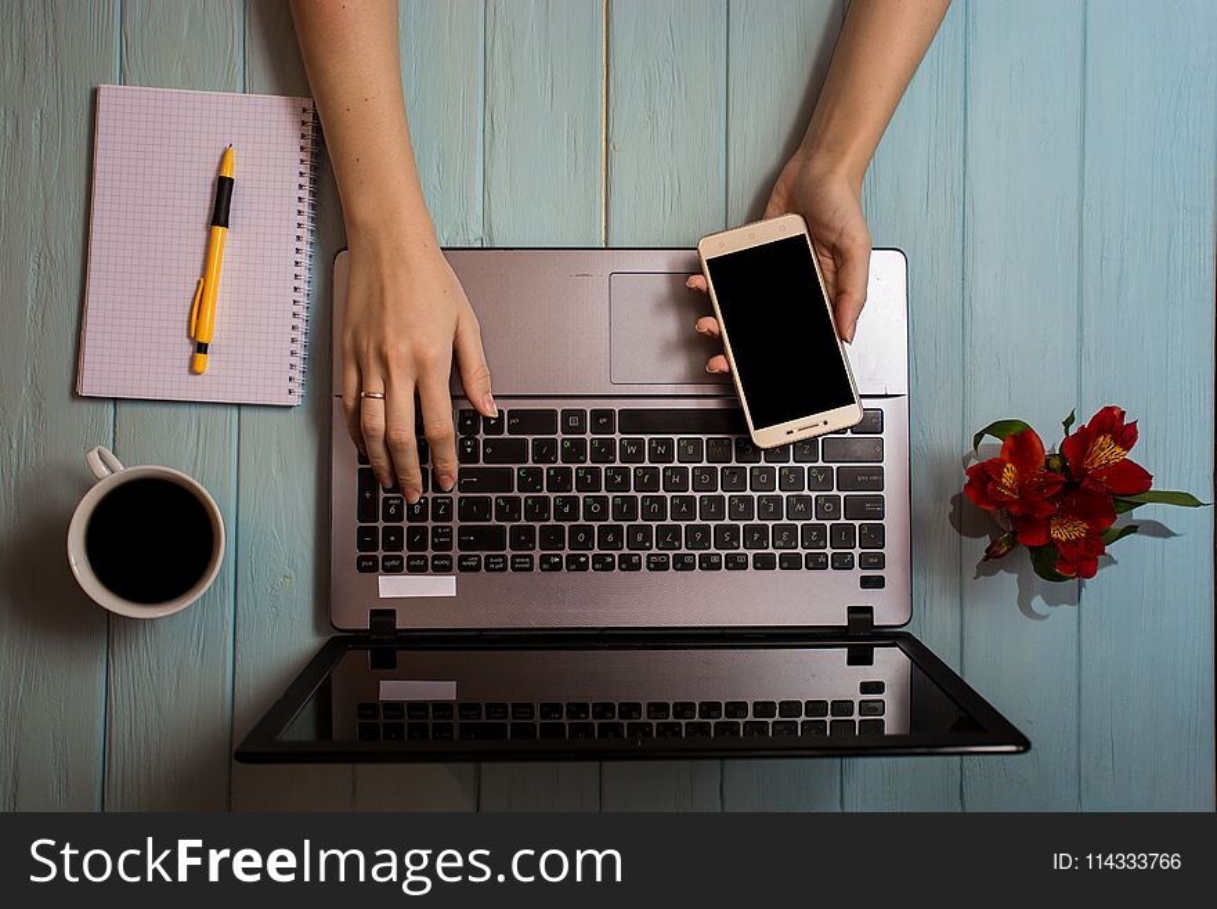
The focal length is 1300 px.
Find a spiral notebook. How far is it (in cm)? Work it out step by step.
Pixel: (173, 244)
Endpoints: (187, 399), (209, 92)
Size in the image = √((209 − 187)² + (399 − 92)²) = 308 px
Real size ≈ 20.3 cm
Distance = focal length × real size ÷ size in the image = 1300 × 20.3 ÷ 308 = 85.7 cm
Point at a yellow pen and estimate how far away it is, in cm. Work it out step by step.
Pixel: (212, 267)
Endpoints: (195, 372), (231, 145)
Size in the image = √((231 − 195)² + (372 − 145)²) = 230 px
Real size ≈ 14.9 cm
Distance = focal length × real size ÷ size in the image = 1300 × 14.9 ÷ 230 = 84.2 cm
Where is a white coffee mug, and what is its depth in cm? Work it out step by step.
Pixel: (86, 509)
Endpoints: (93, 448), (174, 612)
Size in the image = √((174 − 93)² + (612 − 448)²) = 183 px
Real size ≈ 11.2 cm
Distance = focal length × real size ÷ size in the image = 1300 × 11.2 ÷ 183 = 79.6 cm
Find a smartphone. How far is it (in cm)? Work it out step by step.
Pixel: (780, 331)
Endpoints: (747, 226), (811, 436)
Size in the image = √((811 − 747)² + (436 − 226)²) = 220 px
Real size ≈ 13.9 cm
Distance = focal length × real size ÷ size in the image = 1300 × 13.9 ÷ 220 = 82.1 cm
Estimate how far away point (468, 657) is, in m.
0.809
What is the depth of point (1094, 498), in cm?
80.9
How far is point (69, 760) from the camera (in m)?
0.857
